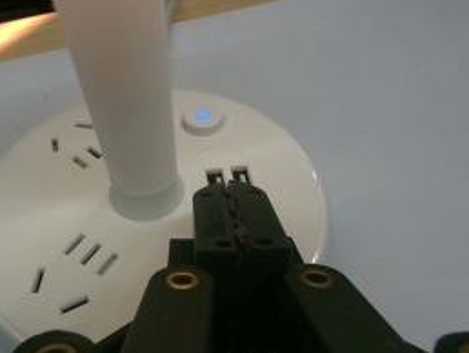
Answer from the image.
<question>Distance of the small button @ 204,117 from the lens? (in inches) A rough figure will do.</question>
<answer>6</answer>
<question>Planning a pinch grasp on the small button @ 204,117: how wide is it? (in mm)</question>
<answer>15</answer>
